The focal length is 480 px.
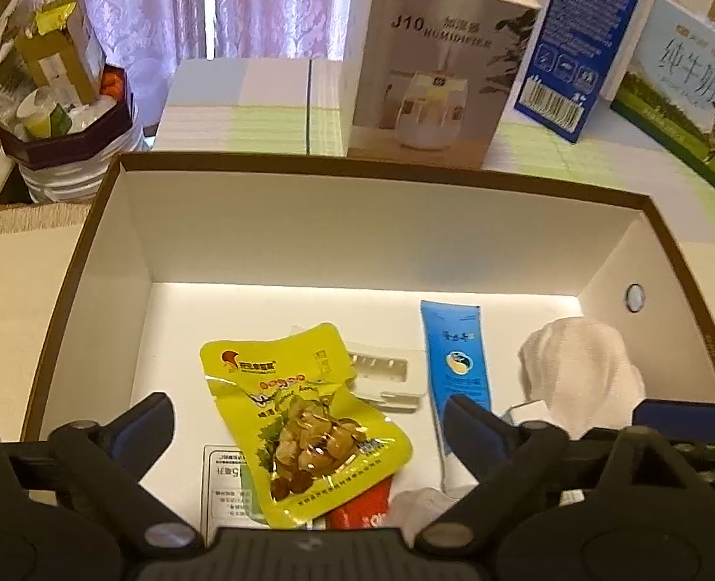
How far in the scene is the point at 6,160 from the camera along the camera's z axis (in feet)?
2.555

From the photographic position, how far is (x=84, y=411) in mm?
182

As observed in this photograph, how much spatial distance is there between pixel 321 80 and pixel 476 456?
18.27 inches

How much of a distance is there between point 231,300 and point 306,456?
131 mm

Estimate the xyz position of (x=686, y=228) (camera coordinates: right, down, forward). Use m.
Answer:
(0.384, -0.069, 0.451)

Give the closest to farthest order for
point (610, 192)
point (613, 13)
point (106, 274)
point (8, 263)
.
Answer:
point (106, 274), point (610, 192), point (613, 13), point (8, 263)

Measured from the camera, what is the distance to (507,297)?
0.344 m

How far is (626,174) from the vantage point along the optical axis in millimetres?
485

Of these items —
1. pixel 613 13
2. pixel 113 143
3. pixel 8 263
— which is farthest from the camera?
pixel 113 143

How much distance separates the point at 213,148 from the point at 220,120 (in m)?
0.043

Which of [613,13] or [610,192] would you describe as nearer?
[610,192]

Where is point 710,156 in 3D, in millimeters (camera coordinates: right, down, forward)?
(494, -179, 502)

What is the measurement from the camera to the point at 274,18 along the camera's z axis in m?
1.187

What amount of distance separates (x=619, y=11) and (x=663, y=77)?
19.7cm

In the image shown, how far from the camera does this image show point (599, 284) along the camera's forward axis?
326mm

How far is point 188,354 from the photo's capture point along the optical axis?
0.913 feet

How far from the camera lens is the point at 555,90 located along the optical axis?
0.471 meters

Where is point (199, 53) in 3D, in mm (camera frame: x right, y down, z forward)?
(-453, -702, 1225)

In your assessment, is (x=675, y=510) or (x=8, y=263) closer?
(x=675, y=510)

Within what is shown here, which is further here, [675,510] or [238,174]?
[238,174]

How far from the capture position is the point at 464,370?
296mm

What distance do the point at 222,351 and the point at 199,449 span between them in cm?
6.1

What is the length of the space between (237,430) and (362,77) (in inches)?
10.63
